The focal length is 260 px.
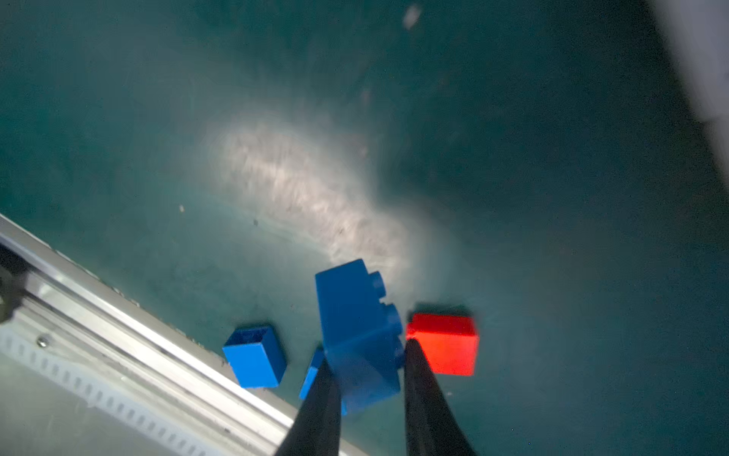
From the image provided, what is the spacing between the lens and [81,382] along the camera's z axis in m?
0.229

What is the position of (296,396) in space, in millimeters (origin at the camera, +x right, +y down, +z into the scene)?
(-55, 136, 211)

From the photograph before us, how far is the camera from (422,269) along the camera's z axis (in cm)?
15.9

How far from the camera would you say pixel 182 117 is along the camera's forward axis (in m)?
0.142

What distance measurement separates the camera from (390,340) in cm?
7.4

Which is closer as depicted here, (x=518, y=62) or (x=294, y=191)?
(x=518, y=62)

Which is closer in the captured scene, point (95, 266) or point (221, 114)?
point (221, 114)

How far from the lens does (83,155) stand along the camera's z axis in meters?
0.156

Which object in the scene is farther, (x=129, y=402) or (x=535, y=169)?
(x=129, y=402)

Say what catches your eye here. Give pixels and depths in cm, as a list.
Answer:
- held blue brick [359,335]: 7.1 cm

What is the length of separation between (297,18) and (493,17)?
3.52 inches

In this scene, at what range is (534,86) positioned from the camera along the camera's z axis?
4.77 inches

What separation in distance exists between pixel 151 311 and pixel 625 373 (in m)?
0.340

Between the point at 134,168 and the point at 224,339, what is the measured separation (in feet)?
0.414

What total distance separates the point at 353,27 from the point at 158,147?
12.7 cm

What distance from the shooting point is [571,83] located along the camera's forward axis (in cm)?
11.9

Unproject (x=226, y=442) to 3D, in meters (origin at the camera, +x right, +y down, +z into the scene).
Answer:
(-0.127, 0.193, 0.238)

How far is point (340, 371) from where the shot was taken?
2.94 inches
